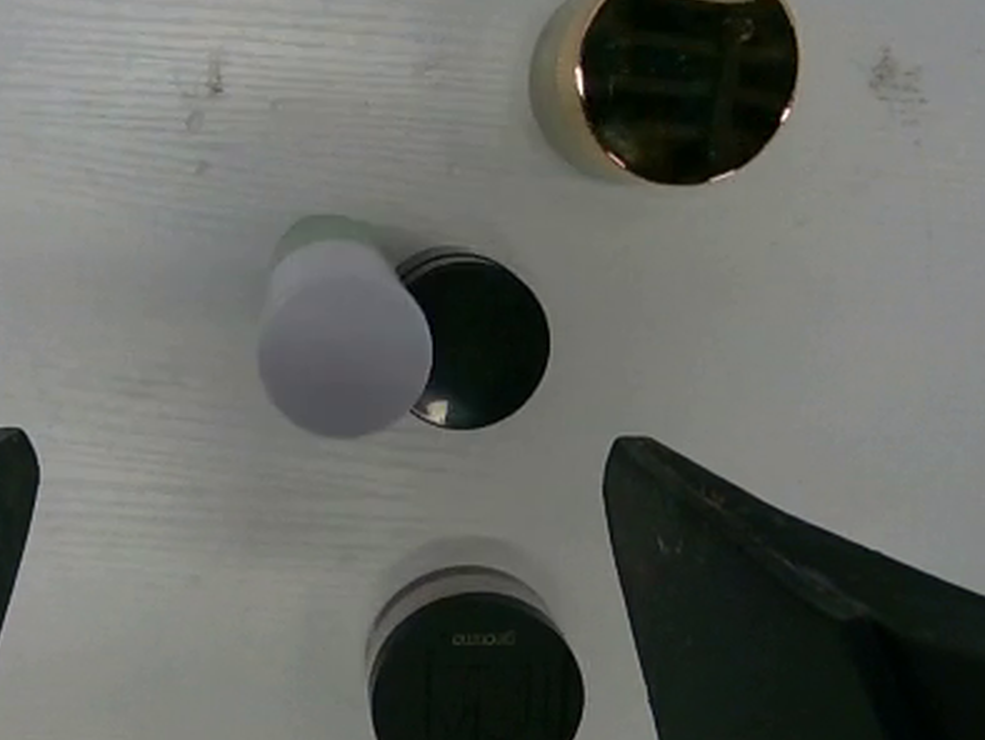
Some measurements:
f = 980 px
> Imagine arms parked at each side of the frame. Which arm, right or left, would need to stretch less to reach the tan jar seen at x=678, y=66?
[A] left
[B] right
B
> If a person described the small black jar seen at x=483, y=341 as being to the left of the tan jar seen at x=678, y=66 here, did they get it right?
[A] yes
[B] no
A
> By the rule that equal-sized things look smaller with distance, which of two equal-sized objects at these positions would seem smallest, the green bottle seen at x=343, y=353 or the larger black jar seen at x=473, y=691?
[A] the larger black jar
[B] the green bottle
A
